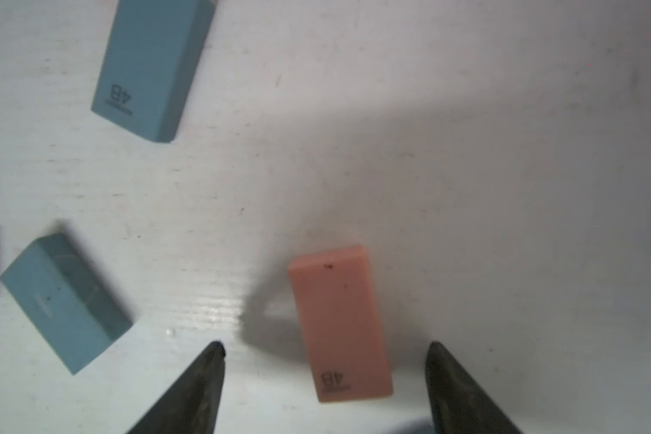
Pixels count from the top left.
**Question:** What move in the gripper's own frame would carry the fingertips to the blue eraser at (x=163, y=12), in centimetres? Number only. Count left and down and forward as positive.
**Answer:** (4.6, -9.5, 3.4)

**Question:** how far till the fingertips are even with the pink eraser at (x=332, y=283)
Measure in centimetres. Number only.
**Answer:** 0.6

**Question:** Homework: in the wrist camera image, how far above or below the gripper axis is the pink eraser at (x=332, y=283), in centimetres? Number only. Use signs: + is down.
**Answer:** -2.6

**Question:** For alignment with the pink eraser at (x=332, y=283), what lateral step should the arm take, in centimetres? Number only. Positive means left.
**Answer:** -0.3

